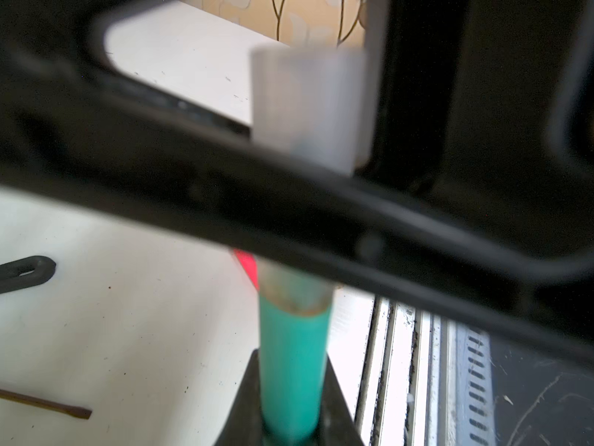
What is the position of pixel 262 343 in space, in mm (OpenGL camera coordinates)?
(-10, -31, -69)

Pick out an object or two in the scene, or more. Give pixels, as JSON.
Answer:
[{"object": "pale translucent cap", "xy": [309, 107]}, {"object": "teal green pen", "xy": [292, 347]}]

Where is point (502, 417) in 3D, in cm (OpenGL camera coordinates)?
(19.9, -17.6, -24.7)

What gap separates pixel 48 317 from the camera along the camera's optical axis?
21.3 cm

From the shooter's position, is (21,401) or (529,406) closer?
(21,401)

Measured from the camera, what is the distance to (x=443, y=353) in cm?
26.5

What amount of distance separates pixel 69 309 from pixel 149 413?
11.4 cm

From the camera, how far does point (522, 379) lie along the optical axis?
0.269 meters

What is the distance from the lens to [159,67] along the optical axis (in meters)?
0.404

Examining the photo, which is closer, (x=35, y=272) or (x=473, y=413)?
(x=35, y=272)

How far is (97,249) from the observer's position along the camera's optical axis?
248 millimetres

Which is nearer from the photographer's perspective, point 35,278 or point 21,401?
point 21,401

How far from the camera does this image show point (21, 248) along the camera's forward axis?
23.5 centimetres

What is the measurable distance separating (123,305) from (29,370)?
0.244 feet

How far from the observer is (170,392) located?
206 mm

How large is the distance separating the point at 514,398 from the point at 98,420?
380 millimetres

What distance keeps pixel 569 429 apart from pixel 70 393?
458 millimetres

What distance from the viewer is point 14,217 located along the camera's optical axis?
24.7 centimetres
